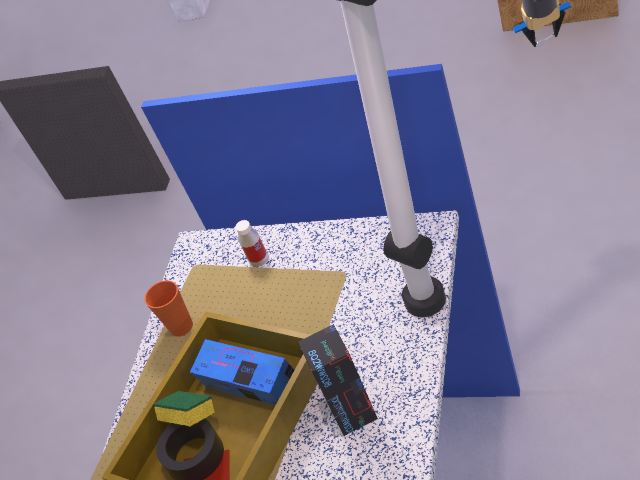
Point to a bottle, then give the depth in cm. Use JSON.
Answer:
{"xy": [251, 244], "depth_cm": 202.2}

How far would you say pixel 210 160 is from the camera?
219.8 centimetres

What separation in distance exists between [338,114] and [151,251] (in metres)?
1.68

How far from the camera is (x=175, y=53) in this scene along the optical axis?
4.42 metres

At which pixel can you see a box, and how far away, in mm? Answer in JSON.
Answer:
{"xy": [242, 371], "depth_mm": 1789}

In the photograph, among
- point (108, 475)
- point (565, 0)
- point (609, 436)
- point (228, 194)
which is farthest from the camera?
point (565, 0)

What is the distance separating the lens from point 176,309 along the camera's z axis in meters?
1.94

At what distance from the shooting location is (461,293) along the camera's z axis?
7.892ft

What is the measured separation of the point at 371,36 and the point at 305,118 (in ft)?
1.99

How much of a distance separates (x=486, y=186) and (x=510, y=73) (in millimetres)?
598

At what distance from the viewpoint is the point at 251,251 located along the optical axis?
2.04 metres

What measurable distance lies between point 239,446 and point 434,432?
0.36m

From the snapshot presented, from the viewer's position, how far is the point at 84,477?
9.628 feet

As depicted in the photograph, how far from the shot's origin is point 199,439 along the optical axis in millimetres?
1800

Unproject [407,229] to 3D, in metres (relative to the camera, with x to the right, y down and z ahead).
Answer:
(0.154, -0.018, 1.708)

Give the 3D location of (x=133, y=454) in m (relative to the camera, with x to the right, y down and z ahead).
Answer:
(-0.339, 0.390, 1.765)

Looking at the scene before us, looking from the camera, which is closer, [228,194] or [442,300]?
[442,300]

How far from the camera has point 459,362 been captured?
8.616 ft

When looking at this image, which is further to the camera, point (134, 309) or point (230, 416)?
point (134, 309)
